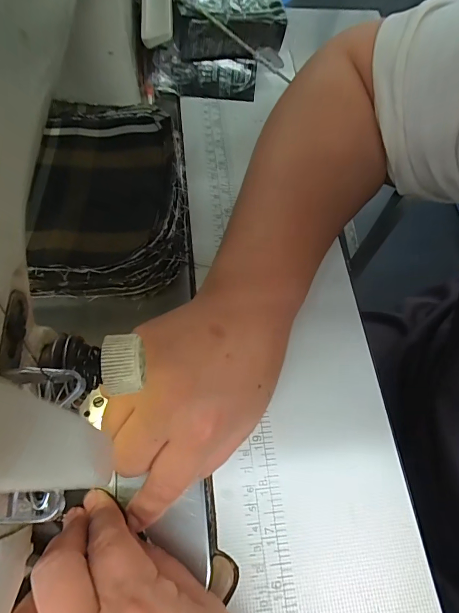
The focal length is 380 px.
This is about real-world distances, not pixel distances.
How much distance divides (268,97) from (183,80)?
0.083 meters

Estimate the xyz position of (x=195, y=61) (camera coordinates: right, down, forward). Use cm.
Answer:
(-3.0, -21.7, 33.6)

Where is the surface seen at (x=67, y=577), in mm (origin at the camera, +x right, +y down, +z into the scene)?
(-68, 113, 156)

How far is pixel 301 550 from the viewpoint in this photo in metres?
0.214

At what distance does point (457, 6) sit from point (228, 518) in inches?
14.02

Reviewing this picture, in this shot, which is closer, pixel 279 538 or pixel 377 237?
pixel 279 538

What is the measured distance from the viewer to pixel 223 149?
1.093ft

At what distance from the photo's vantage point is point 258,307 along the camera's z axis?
220 millimetres

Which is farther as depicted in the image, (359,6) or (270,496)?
(359,6)

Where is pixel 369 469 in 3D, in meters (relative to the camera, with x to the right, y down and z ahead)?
(0.086, 0.101, 0.232)

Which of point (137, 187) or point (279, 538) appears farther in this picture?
point (137, 187)

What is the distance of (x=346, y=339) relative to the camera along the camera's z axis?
0.271m

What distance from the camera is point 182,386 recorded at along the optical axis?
183 millimetres

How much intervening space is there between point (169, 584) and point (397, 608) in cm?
13.4

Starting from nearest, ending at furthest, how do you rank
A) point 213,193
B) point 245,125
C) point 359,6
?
point 213,193 → point 245,125 → point 359,6

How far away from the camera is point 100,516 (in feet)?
0.621

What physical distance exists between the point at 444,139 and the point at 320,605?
284 millimetres

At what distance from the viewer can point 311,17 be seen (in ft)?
2.571

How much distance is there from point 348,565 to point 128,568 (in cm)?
12.9

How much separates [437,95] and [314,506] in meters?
0.259

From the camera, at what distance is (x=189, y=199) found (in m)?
0.307

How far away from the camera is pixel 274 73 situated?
343 mm

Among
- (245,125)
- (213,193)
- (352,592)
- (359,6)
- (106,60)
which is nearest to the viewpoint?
(352,592)
